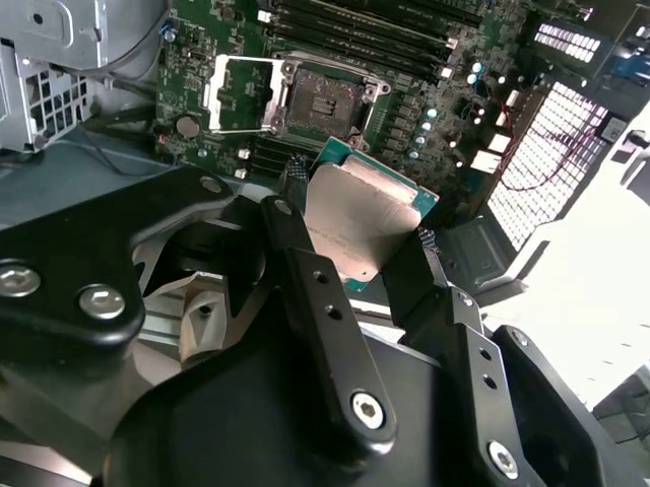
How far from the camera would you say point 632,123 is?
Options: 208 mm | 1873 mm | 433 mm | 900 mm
208 mm
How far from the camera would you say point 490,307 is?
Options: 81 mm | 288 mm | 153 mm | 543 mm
288 mm
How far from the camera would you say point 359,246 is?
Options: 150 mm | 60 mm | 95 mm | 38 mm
150 mm
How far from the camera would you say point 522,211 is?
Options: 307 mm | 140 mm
307 mm
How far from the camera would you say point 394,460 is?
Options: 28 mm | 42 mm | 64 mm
64 mm
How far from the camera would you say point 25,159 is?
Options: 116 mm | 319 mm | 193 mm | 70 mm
319 mm
